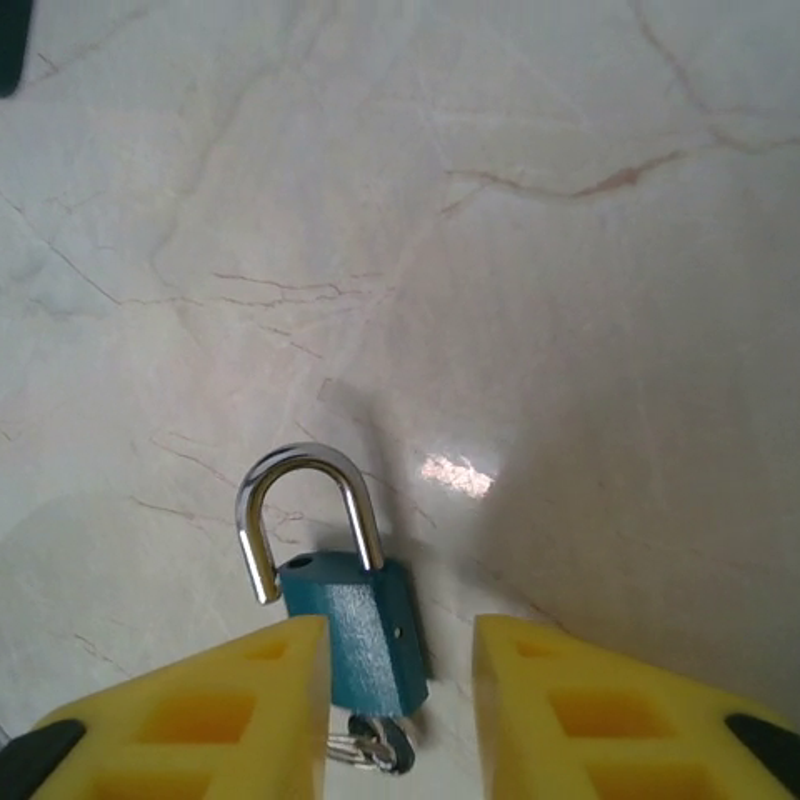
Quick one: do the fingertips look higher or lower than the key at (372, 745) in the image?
higher
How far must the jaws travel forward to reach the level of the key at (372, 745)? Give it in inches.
0.4
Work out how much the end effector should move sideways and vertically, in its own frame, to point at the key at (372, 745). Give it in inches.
left 0.2 / down 1.4
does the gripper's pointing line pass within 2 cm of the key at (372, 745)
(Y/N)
N
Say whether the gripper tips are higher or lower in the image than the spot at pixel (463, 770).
higher
